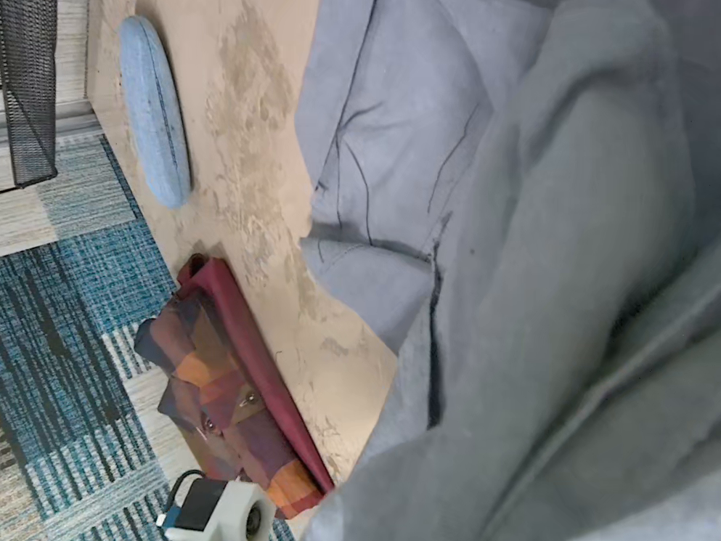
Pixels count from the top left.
The range from the camera to the point at (444, 5) is 216 mm.
In camera coordinates, the point at (218, 539) has a depth of 261 mm.
Checking the point at (318, 486) against the point at (114, 328), the one with less depth is the point at (318, 486).
